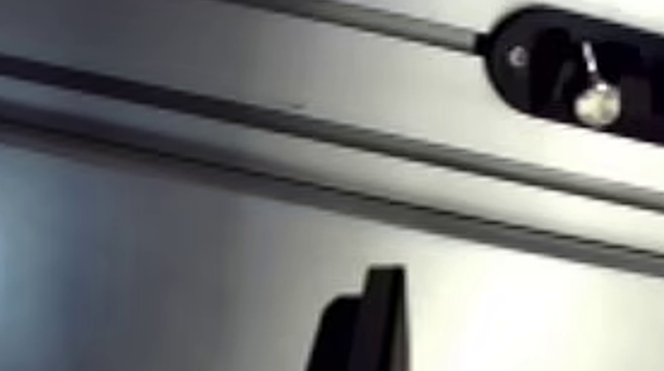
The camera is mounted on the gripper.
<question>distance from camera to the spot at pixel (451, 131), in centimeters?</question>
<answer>38.4</answer>
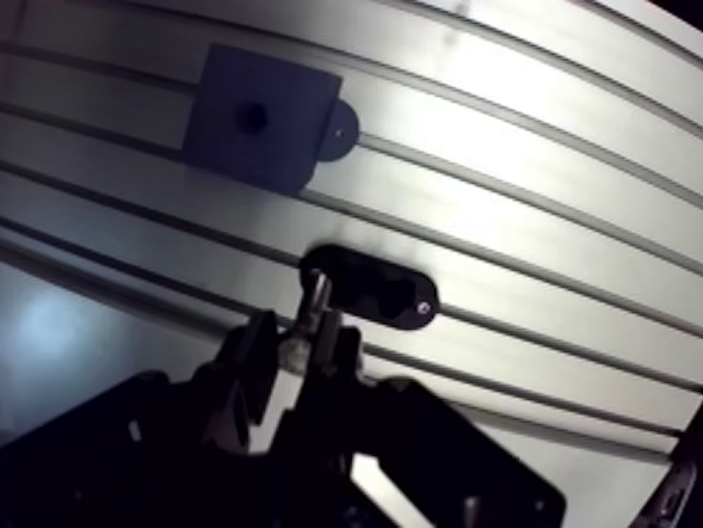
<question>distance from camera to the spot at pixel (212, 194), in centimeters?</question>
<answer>38.6</answer>
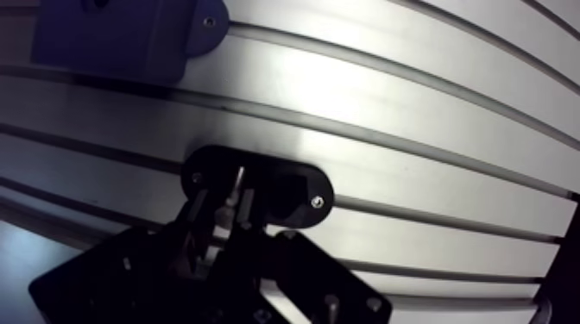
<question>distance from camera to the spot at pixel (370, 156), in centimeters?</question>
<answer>22.5</answer>
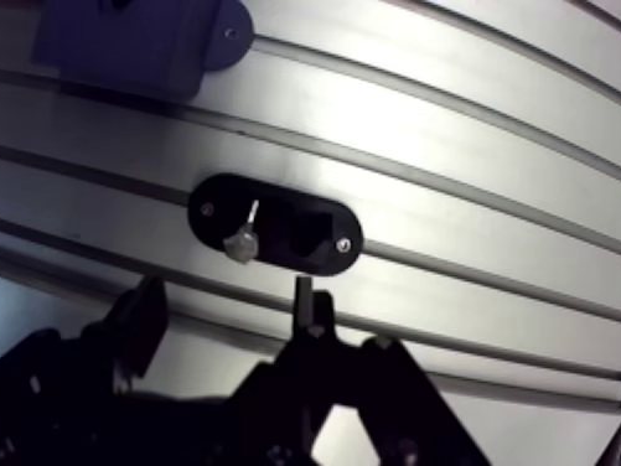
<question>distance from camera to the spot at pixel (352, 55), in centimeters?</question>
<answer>25.8</answer>
